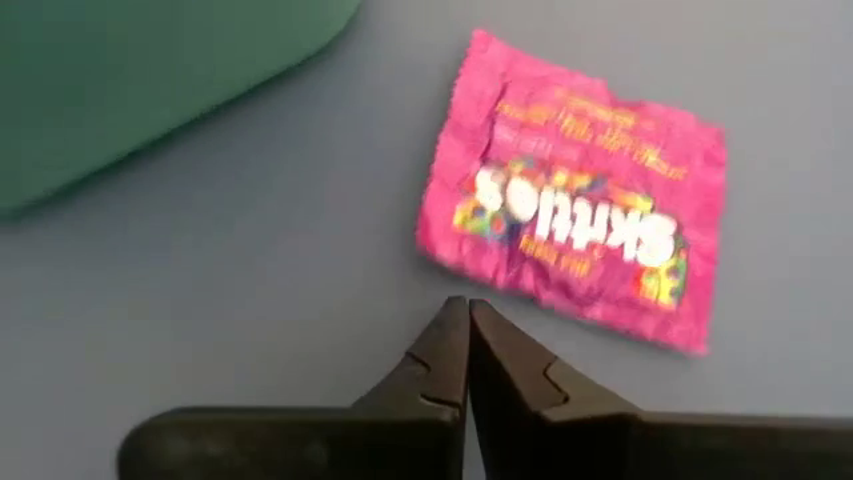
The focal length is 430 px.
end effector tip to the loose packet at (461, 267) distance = 1.3 centimetres
